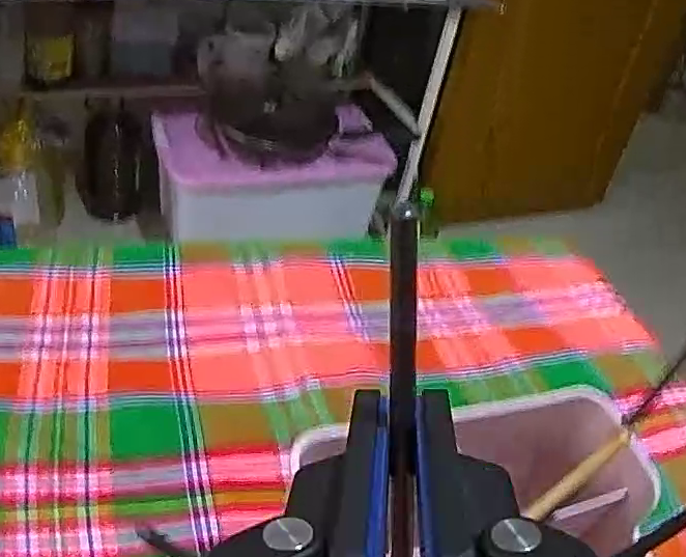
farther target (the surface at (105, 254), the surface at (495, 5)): the surface at (495, 5)
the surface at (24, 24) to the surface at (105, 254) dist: 101 centimeters
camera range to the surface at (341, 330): 48 centimeters
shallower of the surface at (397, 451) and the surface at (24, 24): the surface at (397, 451)
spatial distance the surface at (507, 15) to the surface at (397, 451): 154 centimeters
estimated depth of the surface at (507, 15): 144 centimeters
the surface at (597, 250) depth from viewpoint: 195 centimeters
